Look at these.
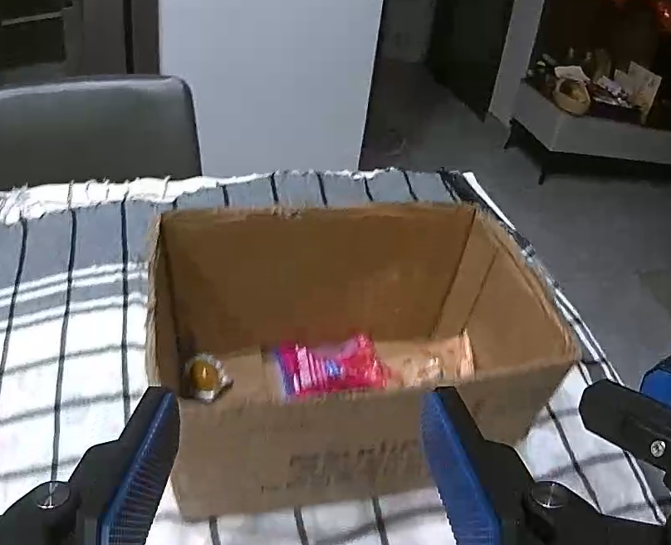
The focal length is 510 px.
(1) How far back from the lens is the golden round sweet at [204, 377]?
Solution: 37.9 cm.
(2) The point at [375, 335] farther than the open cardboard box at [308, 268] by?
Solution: 6.7 cm.
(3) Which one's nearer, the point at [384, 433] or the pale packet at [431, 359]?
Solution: The point at [384, 433].
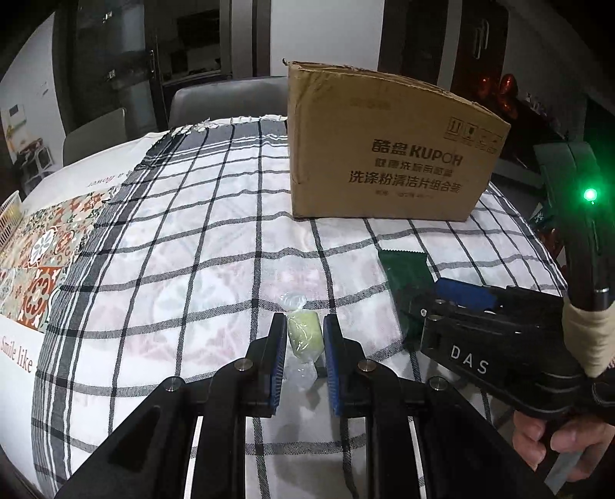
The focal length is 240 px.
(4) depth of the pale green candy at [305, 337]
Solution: 11.5 cm.
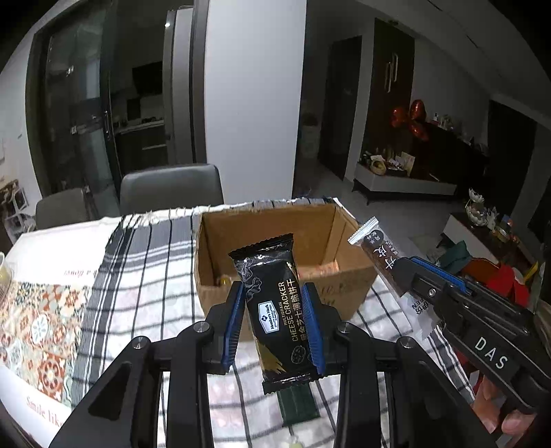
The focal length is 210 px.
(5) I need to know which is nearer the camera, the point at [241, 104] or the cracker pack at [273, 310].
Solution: The cracker pack at [273, 310].
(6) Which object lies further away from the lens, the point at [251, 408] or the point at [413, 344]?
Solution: The point at [251, 408].
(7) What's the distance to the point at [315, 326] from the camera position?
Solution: 8.4 cm.
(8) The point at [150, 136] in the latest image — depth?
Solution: 255.6 cm.
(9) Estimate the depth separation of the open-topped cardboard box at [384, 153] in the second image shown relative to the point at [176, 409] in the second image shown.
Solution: 13.3 cm.
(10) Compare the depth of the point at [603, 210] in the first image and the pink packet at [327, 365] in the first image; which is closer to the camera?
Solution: The pink packet at [327, 365] in the first image.
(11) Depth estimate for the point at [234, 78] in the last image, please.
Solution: 97.7 cm.
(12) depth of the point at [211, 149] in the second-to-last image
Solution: 37.8 cm.
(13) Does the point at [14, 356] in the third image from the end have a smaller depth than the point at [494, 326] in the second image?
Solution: Nope.
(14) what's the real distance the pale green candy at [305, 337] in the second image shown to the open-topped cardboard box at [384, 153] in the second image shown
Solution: 16.8 cm.
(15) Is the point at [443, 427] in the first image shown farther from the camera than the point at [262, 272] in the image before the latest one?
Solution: Nope.
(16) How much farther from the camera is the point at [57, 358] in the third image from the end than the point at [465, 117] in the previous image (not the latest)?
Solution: 24.1 cm.
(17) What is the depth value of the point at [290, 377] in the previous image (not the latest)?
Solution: 13.5 cm.
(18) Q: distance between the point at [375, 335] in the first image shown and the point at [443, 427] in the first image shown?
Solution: 33.0 cm.
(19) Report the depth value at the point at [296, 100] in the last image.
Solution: 113.6 cm.
